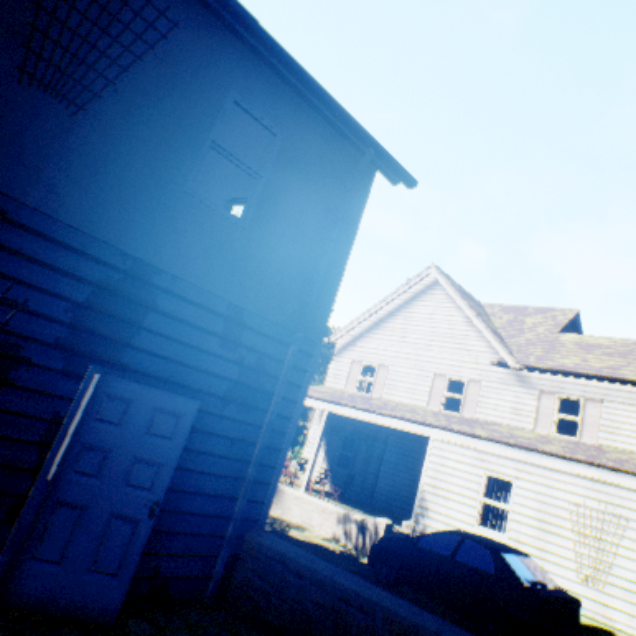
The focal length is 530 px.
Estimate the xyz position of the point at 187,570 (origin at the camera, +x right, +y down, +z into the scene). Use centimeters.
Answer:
(-153, 301, 730)

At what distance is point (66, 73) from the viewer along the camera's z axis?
557 centimetres

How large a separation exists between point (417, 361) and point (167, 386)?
19475 mm

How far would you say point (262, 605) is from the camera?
24.0 feet

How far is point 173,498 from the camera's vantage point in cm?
706

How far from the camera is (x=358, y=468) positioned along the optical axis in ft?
83.2

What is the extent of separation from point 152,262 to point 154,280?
21cm

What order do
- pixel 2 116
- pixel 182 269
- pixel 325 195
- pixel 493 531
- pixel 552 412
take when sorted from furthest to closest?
pixel 552 412 > pixel 493 531 > pixel 325 195 > pixel 182 269 > pixel 2 116

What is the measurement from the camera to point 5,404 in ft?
18.6

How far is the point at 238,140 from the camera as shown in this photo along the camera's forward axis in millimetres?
12547

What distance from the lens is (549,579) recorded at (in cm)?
1135

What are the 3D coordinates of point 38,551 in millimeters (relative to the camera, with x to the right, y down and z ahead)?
(-2655, 2193, 5990)

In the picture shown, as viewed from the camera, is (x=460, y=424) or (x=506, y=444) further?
(x=460, y=424)

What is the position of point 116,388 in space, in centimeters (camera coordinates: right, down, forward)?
(-214, 70, 629)

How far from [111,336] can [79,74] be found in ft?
9.33

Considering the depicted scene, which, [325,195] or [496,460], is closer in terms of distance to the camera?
[325,195]

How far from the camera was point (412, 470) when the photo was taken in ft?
77.0

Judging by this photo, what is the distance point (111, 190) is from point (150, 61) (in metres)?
1.62

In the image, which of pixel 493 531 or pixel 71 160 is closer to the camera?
pixel 71 160

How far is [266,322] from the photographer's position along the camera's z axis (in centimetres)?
776

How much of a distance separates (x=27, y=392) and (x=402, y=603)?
4461 millimetres

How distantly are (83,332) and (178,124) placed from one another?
8.68 feet

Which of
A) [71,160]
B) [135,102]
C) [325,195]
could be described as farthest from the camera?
[325,195]
